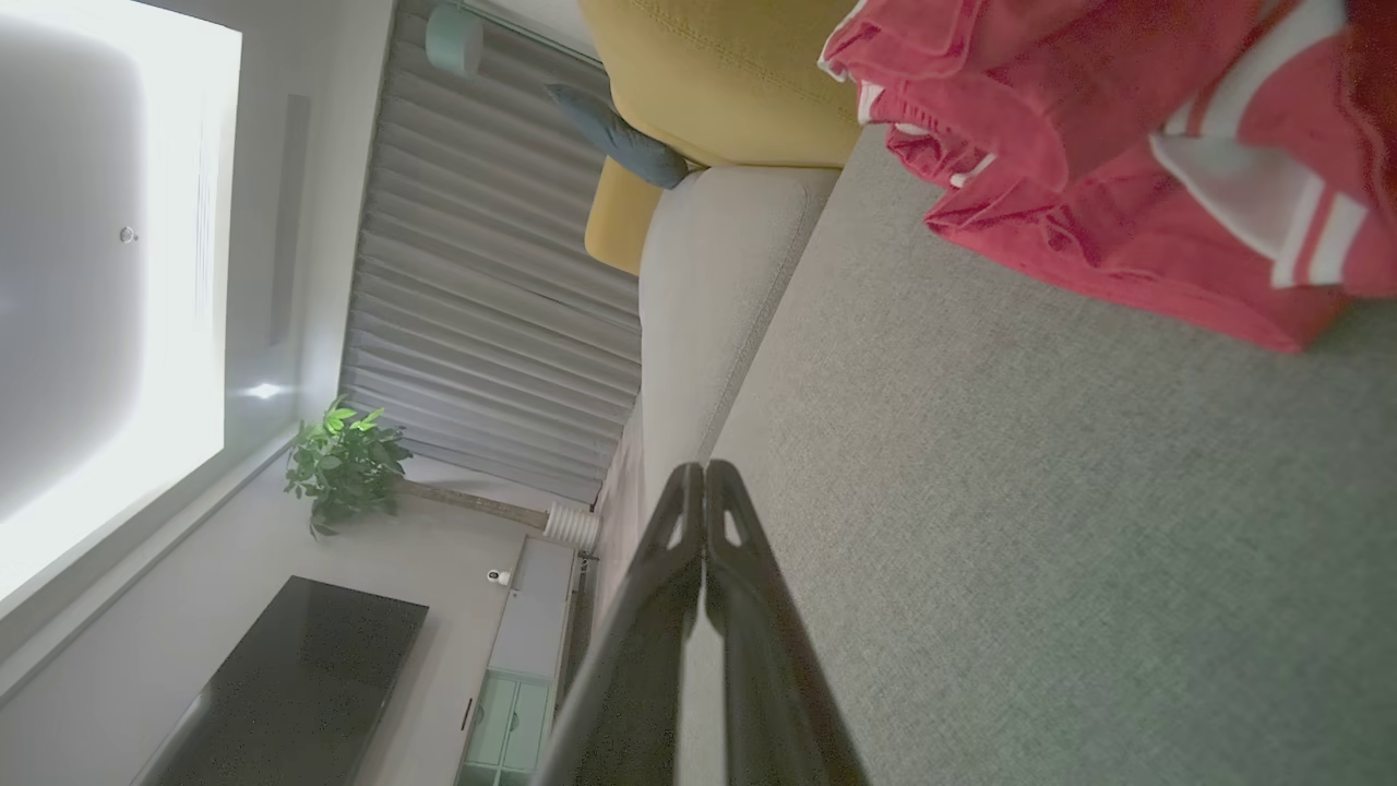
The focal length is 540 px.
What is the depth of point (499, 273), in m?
3.69
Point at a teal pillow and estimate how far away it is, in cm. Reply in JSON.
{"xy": [642, 154], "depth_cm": 171.0}
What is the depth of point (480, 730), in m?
2.23
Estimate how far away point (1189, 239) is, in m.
0.13
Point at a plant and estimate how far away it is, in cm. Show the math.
Location: (346, 456)
Edges: (328, 535), (360, 415)
Apparent span = sqrt((360 - 328)**2 + (535 - 415)**2) = 124 px
True span ~ 75.5 cm
Depth = focal length * true span / apparent span = 540 * 75.5 / 124 = 328.8 cm
